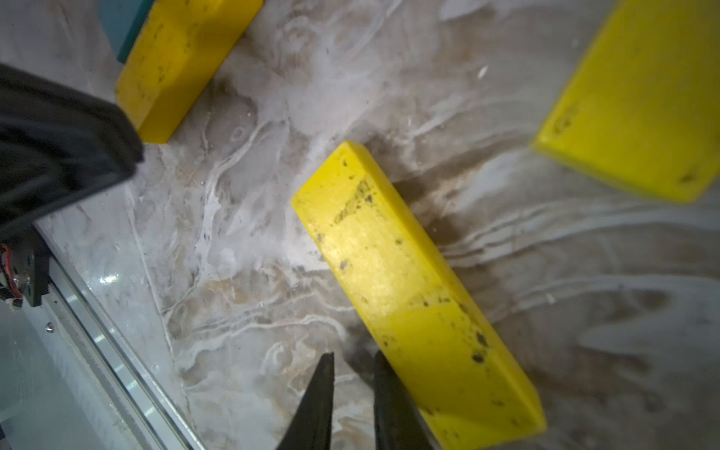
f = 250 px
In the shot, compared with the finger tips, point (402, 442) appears lower.
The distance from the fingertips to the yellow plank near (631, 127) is 9.8 cm.
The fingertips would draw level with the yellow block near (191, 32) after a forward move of 5.5 cm.
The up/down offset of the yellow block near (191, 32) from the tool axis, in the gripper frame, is 10.6 cm up.
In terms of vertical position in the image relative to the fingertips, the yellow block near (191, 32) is further up.
